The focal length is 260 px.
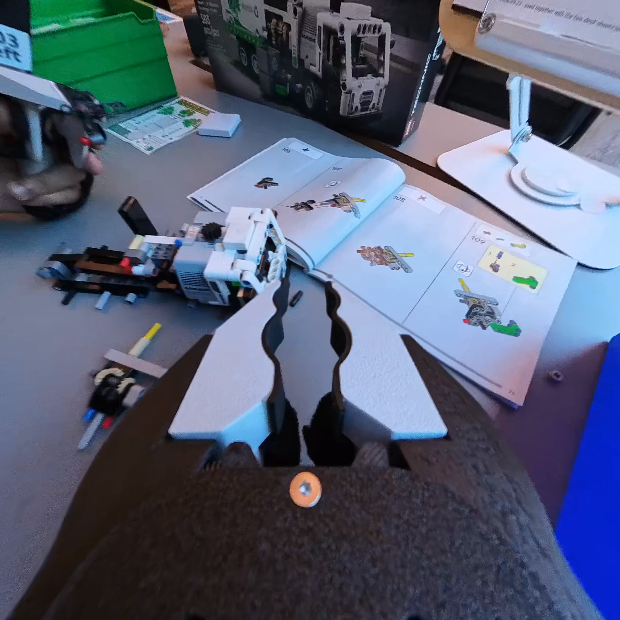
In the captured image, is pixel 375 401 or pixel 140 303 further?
pixel 140 303

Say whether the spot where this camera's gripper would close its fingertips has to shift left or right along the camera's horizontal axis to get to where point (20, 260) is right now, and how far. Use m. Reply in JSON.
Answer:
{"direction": "left", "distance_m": 0.290}

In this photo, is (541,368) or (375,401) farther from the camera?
(541,368)

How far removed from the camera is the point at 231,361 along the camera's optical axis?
3.29 inches

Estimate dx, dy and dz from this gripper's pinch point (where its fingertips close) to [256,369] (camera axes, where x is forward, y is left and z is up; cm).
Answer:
(-7.2, 1.6, -3.4)

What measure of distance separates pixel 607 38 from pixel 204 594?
1.125ft

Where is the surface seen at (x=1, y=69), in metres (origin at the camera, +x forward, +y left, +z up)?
(0.177, 0.210, 0.163)

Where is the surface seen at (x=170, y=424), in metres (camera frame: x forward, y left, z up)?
(0.065, 0.035, -0.029)

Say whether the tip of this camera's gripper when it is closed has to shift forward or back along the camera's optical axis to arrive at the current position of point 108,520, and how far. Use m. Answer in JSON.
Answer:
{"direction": "back", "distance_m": 0.104}

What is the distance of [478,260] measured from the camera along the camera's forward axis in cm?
25.4

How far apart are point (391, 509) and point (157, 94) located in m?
0.618

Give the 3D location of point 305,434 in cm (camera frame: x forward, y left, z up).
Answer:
(17.7, 0.3, -8.5)

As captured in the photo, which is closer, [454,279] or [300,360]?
[300,360]

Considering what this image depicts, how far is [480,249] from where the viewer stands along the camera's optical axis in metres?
0.261

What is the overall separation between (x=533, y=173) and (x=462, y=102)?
1.065 meters

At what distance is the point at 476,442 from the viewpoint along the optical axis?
6.1cm

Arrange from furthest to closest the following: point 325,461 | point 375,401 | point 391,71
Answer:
1. point 391,71
2. point 325,461
3. point 375,401

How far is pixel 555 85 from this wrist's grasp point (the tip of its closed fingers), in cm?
25.5

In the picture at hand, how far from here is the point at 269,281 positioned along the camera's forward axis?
0.206 meters

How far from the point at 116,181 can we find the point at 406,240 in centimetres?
36.0

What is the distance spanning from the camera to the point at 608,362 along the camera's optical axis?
0.195 metres

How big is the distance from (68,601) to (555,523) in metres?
0.227

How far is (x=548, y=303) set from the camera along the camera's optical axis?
0.746ft

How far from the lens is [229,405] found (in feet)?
0.228

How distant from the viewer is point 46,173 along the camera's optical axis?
0.809ft

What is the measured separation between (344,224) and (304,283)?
0.238 feet

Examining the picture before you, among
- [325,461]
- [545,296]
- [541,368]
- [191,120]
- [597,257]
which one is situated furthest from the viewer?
[191,120]
